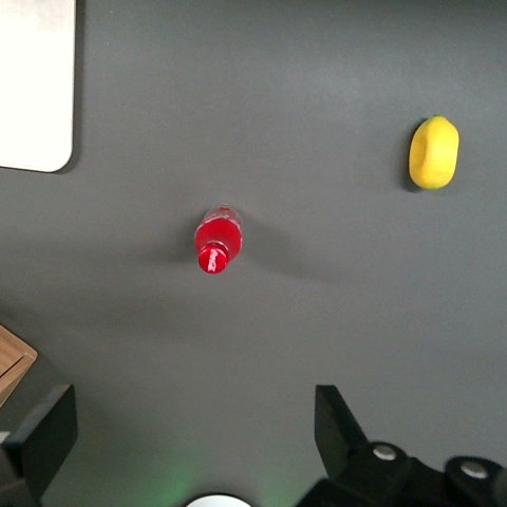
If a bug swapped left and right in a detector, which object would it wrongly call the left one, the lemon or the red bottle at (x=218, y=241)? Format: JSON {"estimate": "the lemon"}
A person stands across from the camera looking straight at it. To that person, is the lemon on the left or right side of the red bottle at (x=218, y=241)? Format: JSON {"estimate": "left"}
